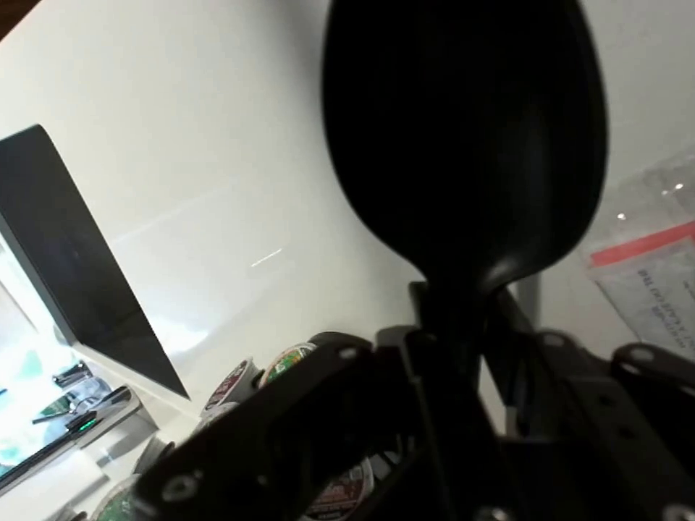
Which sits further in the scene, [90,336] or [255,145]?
[90,336]

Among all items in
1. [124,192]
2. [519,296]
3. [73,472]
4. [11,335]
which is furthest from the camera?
[11,335]

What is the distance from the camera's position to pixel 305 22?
25.8 centimetres

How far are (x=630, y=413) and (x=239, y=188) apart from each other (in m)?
0.321

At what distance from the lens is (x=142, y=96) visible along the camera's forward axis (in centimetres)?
40.9

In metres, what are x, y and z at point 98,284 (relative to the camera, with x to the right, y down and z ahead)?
(-0.376, 0.036, 0.811)

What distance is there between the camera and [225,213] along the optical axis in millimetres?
410

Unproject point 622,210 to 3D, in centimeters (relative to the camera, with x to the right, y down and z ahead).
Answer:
(10.2, -1.8, 19.5)

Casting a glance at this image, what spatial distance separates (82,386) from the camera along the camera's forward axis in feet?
3.627

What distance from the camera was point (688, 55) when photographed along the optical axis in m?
0.160

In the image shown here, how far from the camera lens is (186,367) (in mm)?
702

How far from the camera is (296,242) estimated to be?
1.181 feet

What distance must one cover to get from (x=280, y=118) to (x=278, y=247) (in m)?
0.104

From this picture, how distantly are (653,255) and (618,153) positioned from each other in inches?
1.56

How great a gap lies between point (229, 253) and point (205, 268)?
0.063 metres

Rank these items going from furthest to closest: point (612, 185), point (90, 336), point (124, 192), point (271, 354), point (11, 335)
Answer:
point (11, 335)
point (90, 336)
point (124, 192)
point (271, 354)
point (612, 185)

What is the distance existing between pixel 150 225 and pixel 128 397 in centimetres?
58.6

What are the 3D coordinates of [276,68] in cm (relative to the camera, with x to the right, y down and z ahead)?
(-3.8, -10.4, 28.8)

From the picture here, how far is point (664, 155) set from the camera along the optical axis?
0.580 ft

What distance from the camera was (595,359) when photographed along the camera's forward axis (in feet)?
0.413

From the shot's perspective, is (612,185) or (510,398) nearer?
(510,398)

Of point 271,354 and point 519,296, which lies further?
point 271,354

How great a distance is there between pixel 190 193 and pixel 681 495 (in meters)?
0.411
